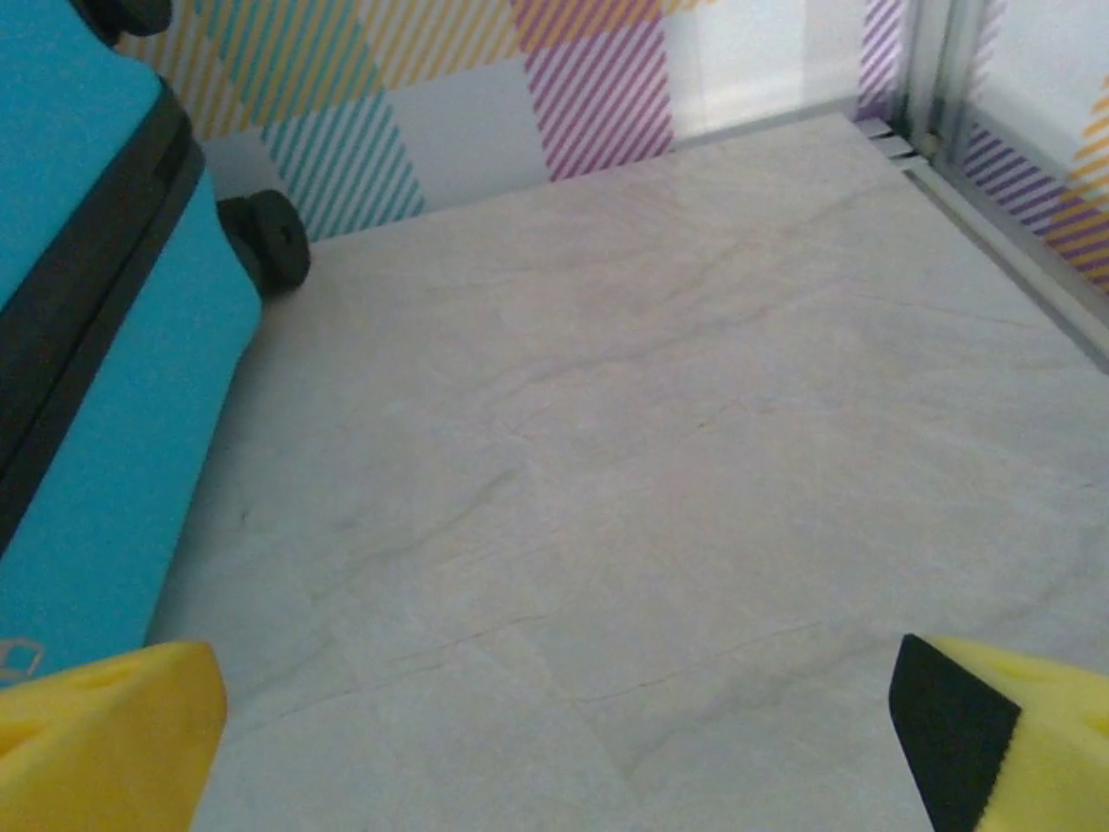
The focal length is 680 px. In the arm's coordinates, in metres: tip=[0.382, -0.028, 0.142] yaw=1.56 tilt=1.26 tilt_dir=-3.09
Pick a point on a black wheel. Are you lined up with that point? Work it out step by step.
Black wheel: pixel (269, 240)
Spot straight below the gripper: below the picture
Error right in the picture ≈ -0.186 m
Error up in the picture ≈ 0.319 m
Picture right, in the arm's axes = (cos(yaw), sin(yaw)) = (cos(1.56), sin(1.56)) = (0.011, 1.000)
Picture up, in the arm's axes = (-sin(yaw), cos(yaw)) = (-1.000, 0.011)
Move = error right × picture right + error up × picture up = -0.186 × (0.011, 1.000) + 0.319 × (-1.000, 0.011) = (-0.321, -0.182) m
New position = tip + move = (0.382, -0.028) + (-0.321, -0.182) = (0.061, -0.210) m
Distance to move = √((-0.321)² + (-0.182)²) = 0.369 m
Lined up (within 0.02 m)? 0.369 ≥ 0.02, so no
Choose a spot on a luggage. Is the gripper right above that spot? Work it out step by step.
Luggage: pixel (87, 347)
Spot straight below the gripper: below the picture
Error right in the picture ≈ -0.163 m
Error up in the picture ≈ 0.137 m
Picture right, in the arm's axes = (cos(yaw), sin(yaw)) = (cos(1.56), sin(1.56)) = (0.011, 1.000)
Picture up, in the arm's axes = (-sin(yaw), cos(yaw)) = (-1.000, 0.011)
Move = error right × picture right + error up × picture up = -0.163 × (0.011, 1.000) + 0.137 × (-1.000, 0.011) = (-0.139, -0.161) m
New position = tip + move = (0.382, -0.028) + (-0.139, -0.161) = (0.243, -0.189) m
Distance to move = √((-0.139)² + (-0.161)²) = 0.213 m
Lined up (within 0.02 m)? 0.213 ≥ 0.02, so no
